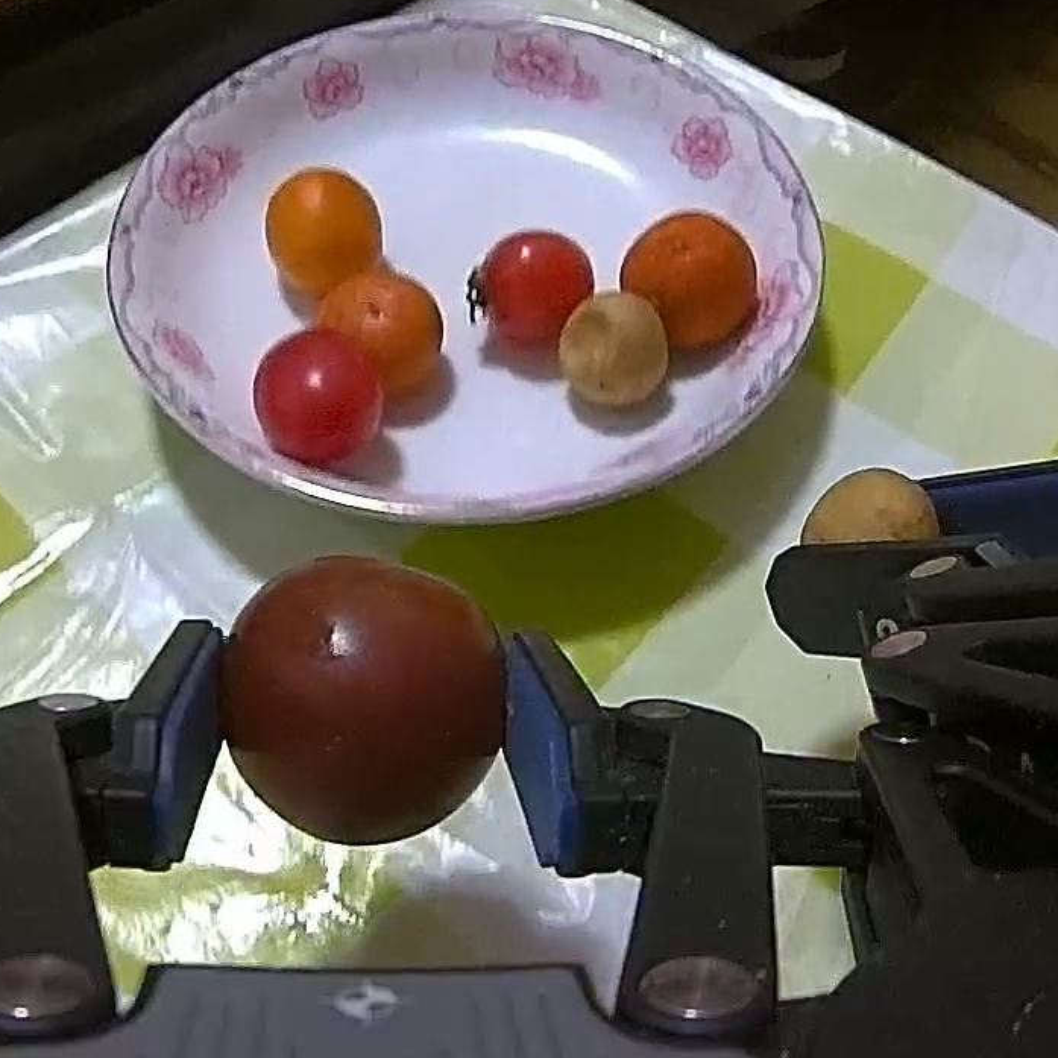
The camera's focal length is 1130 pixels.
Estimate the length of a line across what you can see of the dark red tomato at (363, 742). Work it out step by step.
Real span ~ 3.9 cm
Opposite edges: (363, 557), (363, 844)
Apparent span = 844 - 557 = 287 px
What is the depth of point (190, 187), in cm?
31.7
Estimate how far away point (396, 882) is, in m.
0.214
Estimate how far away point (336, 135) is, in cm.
34.4
